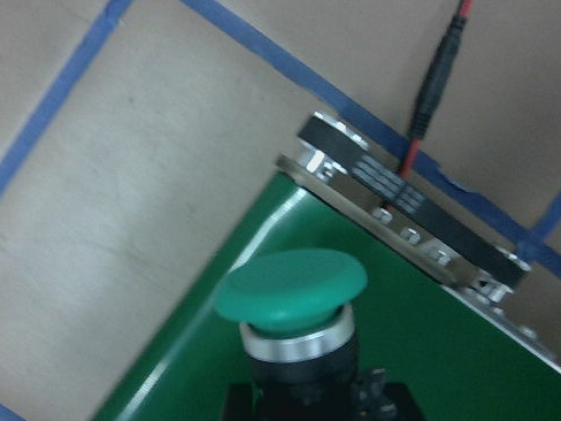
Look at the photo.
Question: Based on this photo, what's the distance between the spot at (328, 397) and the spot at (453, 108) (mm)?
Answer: ~184 mm.

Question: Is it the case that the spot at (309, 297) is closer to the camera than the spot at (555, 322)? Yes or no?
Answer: Yes.

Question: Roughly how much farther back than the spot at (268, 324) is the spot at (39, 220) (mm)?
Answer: ~142 mm.

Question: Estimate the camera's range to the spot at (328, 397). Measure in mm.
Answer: ~129 mm.

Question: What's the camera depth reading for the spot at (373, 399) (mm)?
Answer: ~134 mm.

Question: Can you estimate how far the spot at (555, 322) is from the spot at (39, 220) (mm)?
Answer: ~275 mm.

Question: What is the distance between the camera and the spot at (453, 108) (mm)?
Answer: ~268 mm.

